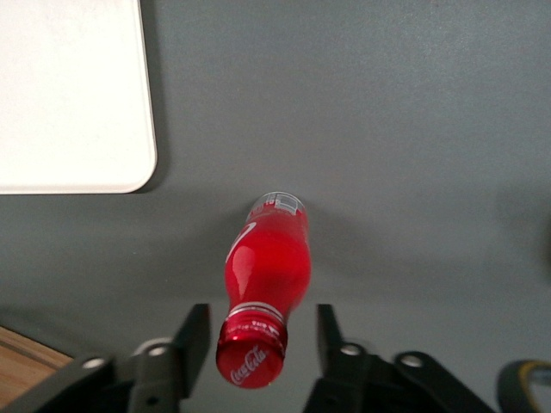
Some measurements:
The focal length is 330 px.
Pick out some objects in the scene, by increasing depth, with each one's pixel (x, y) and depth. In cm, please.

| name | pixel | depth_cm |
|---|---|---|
| red Coca-Cola bottle | [268, 266] | 16.2 |
| white tray | [76, 111] | 27.1 |

